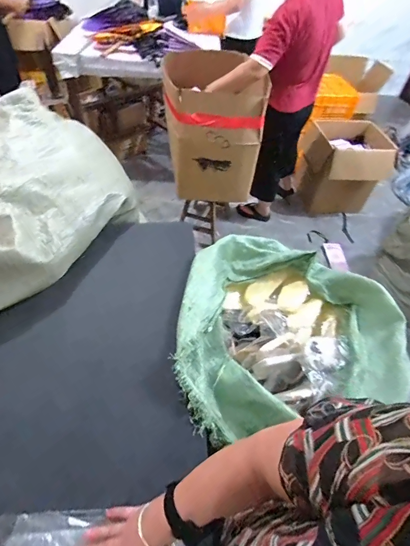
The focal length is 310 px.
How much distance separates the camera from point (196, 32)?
2184 mm

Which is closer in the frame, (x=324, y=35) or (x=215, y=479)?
(x=215, y=479)

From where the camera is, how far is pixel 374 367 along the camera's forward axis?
91.8cm

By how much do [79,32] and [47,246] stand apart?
204.3 centimetres

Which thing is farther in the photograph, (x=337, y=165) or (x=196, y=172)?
(x=337, y=165)

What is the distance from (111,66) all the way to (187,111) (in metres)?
0.833

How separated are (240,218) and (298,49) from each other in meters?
1.118

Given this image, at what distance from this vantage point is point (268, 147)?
208.3cm

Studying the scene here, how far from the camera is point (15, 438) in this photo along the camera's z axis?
0.724 meters

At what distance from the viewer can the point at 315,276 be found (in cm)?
110.4

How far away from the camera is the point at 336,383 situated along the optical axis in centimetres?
90.2

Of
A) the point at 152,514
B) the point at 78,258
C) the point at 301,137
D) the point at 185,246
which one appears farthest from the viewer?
the point at 301,137

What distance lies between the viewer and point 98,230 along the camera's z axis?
3.053 ft

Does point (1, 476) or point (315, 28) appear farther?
point (315, 28)

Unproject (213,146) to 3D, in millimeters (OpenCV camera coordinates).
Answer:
(39, -594, 1434)

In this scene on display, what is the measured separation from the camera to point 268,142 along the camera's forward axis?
6.737 ft

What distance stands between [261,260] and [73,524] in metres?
0.880

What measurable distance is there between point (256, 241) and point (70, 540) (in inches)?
37.30

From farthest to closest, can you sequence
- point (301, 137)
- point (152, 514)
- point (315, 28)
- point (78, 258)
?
point (301, 137) → point (315, 28) → point (78, 258) → point (152, 514)

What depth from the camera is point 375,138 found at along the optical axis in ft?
7.129

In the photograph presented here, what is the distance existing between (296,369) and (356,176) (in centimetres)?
190.7

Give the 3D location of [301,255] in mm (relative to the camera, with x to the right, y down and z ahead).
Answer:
(354, -65, 1122)

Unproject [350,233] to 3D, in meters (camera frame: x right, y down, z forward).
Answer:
(1.116, -0.307, 2.344)
